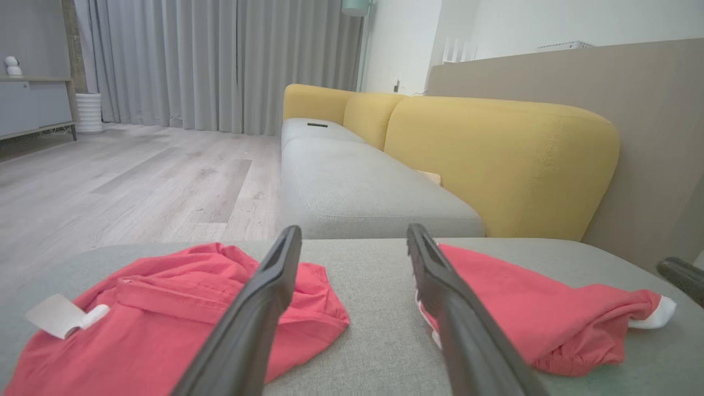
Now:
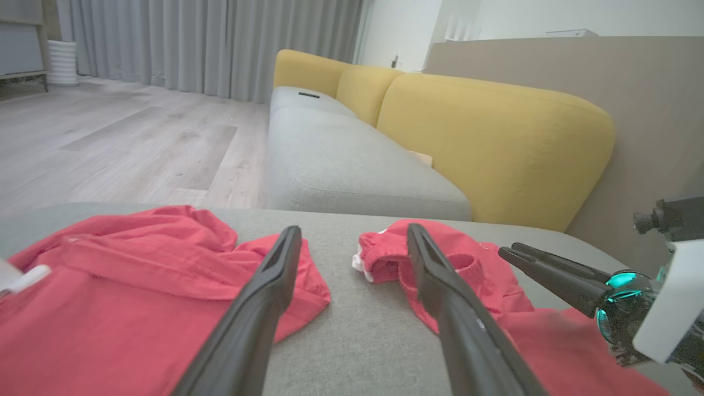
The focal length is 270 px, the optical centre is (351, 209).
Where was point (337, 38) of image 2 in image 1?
[341, 69]
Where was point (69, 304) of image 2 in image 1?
[127, 336]
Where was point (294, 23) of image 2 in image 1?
[299, 59]
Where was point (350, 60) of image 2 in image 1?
[353, 89]
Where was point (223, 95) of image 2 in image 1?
[237, 131]
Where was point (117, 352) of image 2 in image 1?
[169, 376]
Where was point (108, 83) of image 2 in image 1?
[130, 128]
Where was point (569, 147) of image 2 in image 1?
[573, 157]
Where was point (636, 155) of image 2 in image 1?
[643, 159]
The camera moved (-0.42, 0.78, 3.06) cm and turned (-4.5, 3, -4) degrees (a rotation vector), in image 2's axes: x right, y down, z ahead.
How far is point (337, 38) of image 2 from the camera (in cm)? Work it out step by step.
Same point in image 1: (341, 69)
Lens distortion: small
Without the rotation = (341, 69) rotated by (4.5, -3, 4) degrees = (337, 40)
Shift in y = 40 - 38 = 2 px, too small to triangulate
Depth ≈ 327.2 cm
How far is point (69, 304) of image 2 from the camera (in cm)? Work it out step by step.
Same point in image 1: (127, 336)
Lens distortion: too large to triangulate
Depth ≈ 16.3 cm
